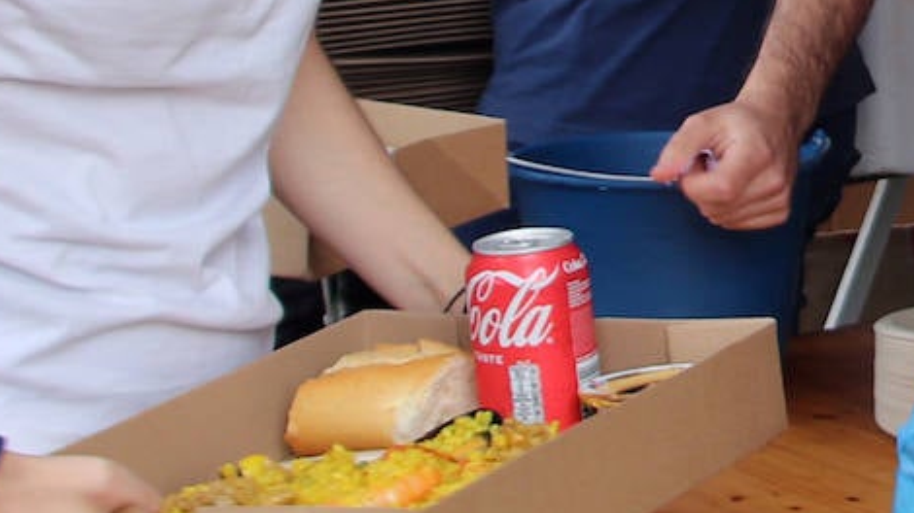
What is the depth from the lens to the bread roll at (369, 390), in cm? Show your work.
Edge pixels: (286, 415), (477, 392)
Real size parallel to the image plane: about 12.2 cm
Size in pixels = sqrt((477 - 286)^2 + (415 - 392)^2) = 192 px
Focal length: about 2330 px
Distance from the camera = focal length * real size / size in pixels = 2330 * 12.2 / 192 = 148.1 cm
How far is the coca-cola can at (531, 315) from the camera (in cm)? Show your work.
Edge pixels: (521, 227), (541, 424)
Real size parallel to the image plane: about 12.5 cm
Size in pixels = sqrt((541 - 521)^2 + (424 - 227)^2) = 198 px
Distance from the camera = focal length * real size / size in pixels = 2330 * 12.5 / 198 = 147.1 cm
